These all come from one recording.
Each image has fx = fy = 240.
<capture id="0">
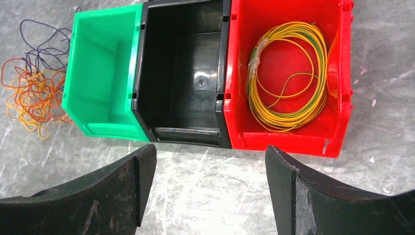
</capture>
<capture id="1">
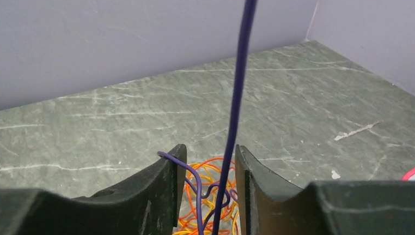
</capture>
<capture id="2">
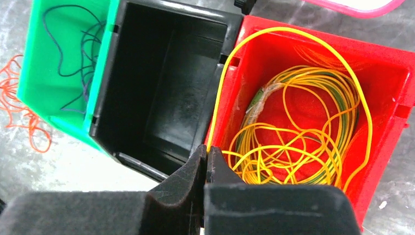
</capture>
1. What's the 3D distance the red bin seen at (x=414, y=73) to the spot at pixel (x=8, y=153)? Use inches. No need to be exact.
23 inches.
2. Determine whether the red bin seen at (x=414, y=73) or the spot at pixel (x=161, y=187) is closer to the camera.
The spot at pixel (x=161, y=187).
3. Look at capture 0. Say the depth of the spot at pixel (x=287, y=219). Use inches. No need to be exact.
4 inches.
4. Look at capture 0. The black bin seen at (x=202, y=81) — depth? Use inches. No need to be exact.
14 inches.
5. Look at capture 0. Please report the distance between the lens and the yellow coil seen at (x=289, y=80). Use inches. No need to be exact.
12 inches.
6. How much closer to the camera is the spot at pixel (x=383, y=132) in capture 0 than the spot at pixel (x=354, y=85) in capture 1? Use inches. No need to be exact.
7 inches.
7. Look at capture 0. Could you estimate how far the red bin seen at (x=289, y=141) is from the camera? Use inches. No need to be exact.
10 inches.
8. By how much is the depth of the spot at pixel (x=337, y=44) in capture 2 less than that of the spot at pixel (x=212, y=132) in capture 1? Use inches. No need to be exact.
8 inches.
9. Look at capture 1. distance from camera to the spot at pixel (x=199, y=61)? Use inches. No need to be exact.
20 inches.
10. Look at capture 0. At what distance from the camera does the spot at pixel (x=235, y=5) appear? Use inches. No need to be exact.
10 inches.
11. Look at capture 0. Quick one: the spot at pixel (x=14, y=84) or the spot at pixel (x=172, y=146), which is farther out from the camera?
The spot at pixel (x=14, y=84).
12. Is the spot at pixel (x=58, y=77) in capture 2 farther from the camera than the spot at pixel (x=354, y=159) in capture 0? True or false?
True.
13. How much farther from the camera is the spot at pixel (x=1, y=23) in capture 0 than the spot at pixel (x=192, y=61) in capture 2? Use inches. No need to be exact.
11 inches.
